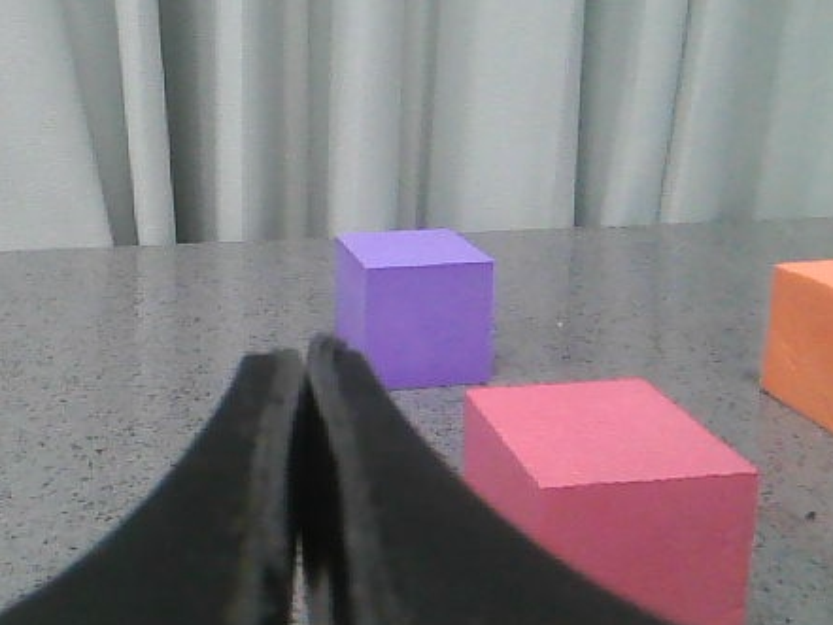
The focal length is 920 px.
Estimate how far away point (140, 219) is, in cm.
67.8
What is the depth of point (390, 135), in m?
0.695
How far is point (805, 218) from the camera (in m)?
0.742
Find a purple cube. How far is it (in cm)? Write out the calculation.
Position in the image: (414, 287)
Edge pixels: (414, 231), (414, 386)
Size in pixels = 386 - 231 = 155 px
True size ≈ 7.7 cm
Depth = focal length · true size / size in pixels = 920 · 7.7 / 155 = 45.7 cm
